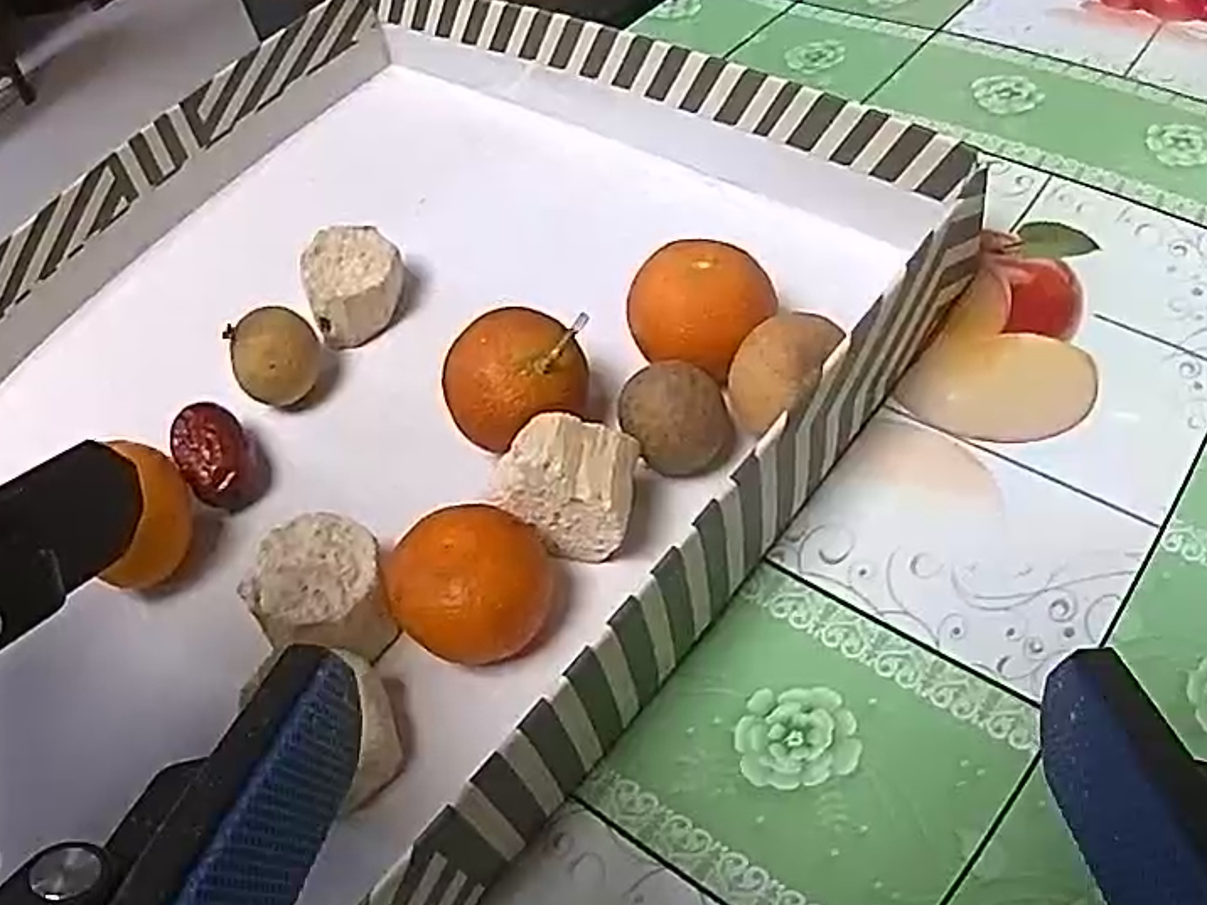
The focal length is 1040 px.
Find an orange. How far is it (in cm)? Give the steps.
Position in the image: (466, 577)
Edge pixels: (414, 526), (532, 644)
Apparent span = √((532 − 414)² + (644 − 526)²) = 167 px
Real span ≈ 3.0 cm
Distance from the camera = focal length × real span ÷ apparent span = 1040 × 3.0 ÷ 167 = 18.7 cm
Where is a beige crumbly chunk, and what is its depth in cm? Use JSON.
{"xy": [316, 570], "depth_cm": 19.0}
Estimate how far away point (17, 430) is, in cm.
24.9
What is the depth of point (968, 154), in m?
0.223
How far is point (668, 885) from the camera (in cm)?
16.0
